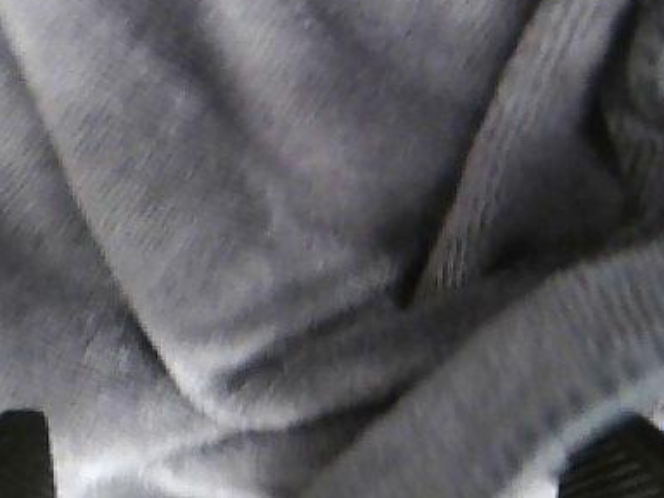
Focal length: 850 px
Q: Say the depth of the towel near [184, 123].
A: Roughly 12.3 cm.
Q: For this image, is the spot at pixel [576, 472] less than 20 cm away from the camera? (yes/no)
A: Yes.
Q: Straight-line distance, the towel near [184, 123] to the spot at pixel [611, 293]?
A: Roughly 6.3 cm.
